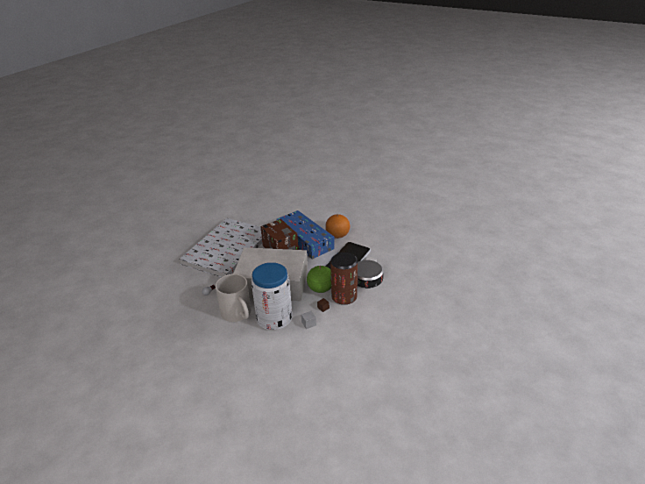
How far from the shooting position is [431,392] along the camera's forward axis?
1.091 meters

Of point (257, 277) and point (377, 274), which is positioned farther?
point (377, 274)

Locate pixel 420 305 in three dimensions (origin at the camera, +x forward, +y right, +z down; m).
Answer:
(1.307, 0.245, 0.159)

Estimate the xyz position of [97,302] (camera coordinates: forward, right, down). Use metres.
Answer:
(1.350, -0.579, 0.157)

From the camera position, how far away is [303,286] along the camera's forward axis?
1.368 m

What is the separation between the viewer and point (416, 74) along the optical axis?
2774 millimetres

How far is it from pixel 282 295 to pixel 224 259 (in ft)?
1.073

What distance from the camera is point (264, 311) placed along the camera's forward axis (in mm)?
1214

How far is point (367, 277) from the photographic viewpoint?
1.348 m

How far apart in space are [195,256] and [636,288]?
1174mm

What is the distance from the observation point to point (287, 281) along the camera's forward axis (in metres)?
1.200

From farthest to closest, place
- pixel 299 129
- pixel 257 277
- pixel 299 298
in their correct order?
pixel 299 129 > pixel 299 298 > pixel 257 277

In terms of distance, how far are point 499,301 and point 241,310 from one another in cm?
64.5

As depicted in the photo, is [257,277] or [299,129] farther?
[299,129]

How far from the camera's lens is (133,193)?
71.31 inches

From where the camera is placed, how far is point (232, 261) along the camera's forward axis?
1446 millimetres

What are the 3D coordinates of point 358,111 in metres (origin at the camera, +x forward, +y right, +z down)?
(2.369, 0.166, -0.593)

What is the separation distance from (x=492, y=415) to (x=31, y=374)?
991mm

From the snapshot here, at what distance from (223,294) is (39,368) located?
0.433 metres

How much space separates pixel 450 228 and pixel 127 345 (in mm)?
961

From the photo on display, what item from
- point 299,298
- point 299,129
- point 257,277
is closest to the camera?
point 257,277

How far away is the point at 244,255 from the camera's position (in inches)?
54.52
